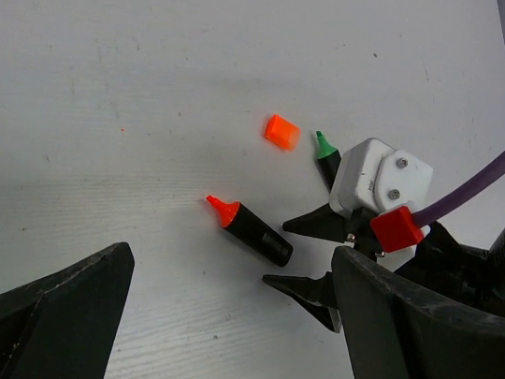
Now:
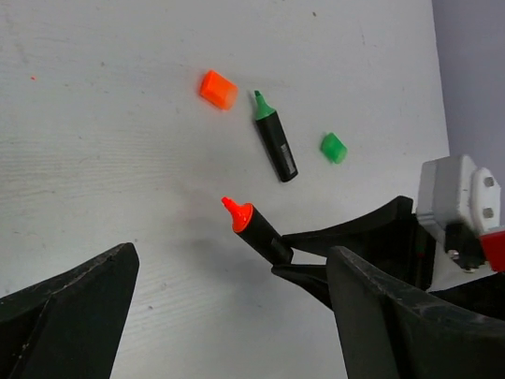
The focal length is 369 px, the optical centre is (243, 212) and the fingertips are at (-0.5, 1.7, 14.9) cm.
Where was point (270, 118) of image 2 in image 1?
[332, 156]
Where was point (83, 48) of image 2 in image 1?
[164, 102]
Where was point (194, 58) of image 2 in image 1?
[260, 104]
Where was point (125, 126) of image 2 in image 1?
[197, 168]
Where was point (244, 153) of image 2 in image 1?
[306, 191]
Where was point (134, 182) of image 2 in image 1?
[202, 218]
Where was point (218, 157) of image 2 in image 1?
[281, 195]
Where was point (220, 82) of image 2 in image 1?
[283, 125]
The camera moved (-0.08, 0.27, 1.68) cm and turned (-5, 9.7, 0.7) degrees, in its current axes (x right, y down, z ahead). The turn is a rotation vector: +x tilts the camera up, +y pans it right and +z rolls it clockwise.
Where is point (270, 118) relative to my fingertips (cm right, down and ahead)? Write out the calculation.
In image 1: (332, 156)
Lens distortion: small
Corrected for the turn = (332, 156) rotated by (5, -9.7, -0.7) degrees = (268, 124)
Shift in y = 124 - 118 = 6 px, too small to triangulate
Depth by eye ≈ 37.3 cm
Right of the camera = (x - centre x) × depth / focal length = (270 - 243) × 37.3 / 369 = 2.7 cm
Down from the camera = (y - centre y) × depth / focal length = (118 - 212) × 37.3 / 369 = -9.5 cm
Offset = (right, down, depth) - fingertips = (2.7, -9.5, 37.3) - (-0.5, 1.7, 14.9) = (3.2, -11.2, 22.4) cm
Between the fingers? no
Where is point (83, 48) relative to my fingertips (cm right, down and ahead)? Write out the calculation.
In image 1: (164, 102)
Lens distortion: small, but the point shifts too little to triangulate reliably
Depth by eye ≈ 27.0 cm
Right of the camera ≈ -11.9 cm
Down from the camera ≈ -12.2 cm
Offset = (right, down, depth) - fingertips = (-11.9, -12.2, 27.0) - (-0.5, 1.7, 14.9) = (-11.4, -13.9, 12.1) cm
Between the fingers? no
